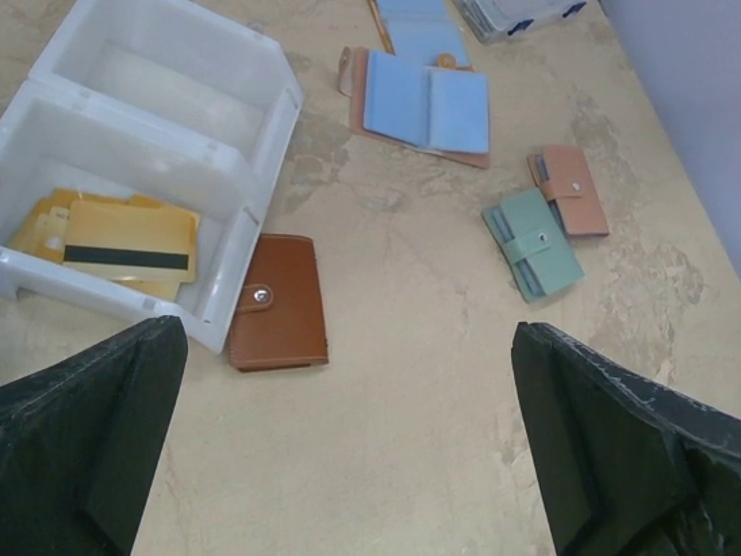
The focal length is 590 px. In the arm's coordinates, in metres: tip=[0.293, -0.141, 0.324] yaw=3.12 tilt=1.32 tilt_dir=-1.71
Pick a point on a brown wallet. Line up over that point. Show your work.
Brown wallet: pixel (275, 338)
Going straight down, the gripper lands at: (183, 452)
Offset right in the image ≈ 0.054 m
Offset up in the image ≈ 0.083 m
Image right, in the arm's axes = (cos(yaw), sin(yaw)) = (cos(3.12), sin(3.12)) = (-1.000, 0.022)
Image up, in the arm's axes = (-sin(yaw), cos(yaw)) = (-0.022, -1.000)
Move = offset right × image right + offset up × image up = 0.054 × (-1.000, 0.022) + 0.083 × (-0.022, -1.000) = (-0.056, -0.082) m
Target = tip + move = (0.293, -0.141) + (-0.056, -0.082) = (0.237, -0.223) m
Distance to move = √((-0.056)² + (-0.082)²) = 0.099 m
Already lined up (within 0.02 m)? 0.099 ≥ 0.02, so no
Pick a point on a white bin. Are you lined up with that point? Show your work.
White bin: pixel (172, 99)
Going straight down, the gripper lands at: (183, 452)
Offset right in the image ≈ -0.051 m
Offset up in the image ≈ 0.282 m
Image right, in the arm's axes = (cos(yaw), sin(yaw)) = (cos(3.12), sin(3.12)) = (-1.000, 0.022)
Image up, in the arm's axes = (-sin(yaw), cos(yaw)) = (-0.022, -1.000)
Move = offset right × image right + offset up × image up = -0.051 × (-1.000, 0.022) + 0.282 × (-0.022, -1.000) = (0.045, -0.283) m
Target = tip + move = (0.293, -0.141) + (0.045, -0.283) = (0.338, -0.424) m
Distance to move = √(0.045² + (-0.283)²) = 0.287 m
Lined up (within 0.02 m)? 0.287 ≥ 0.02, so no
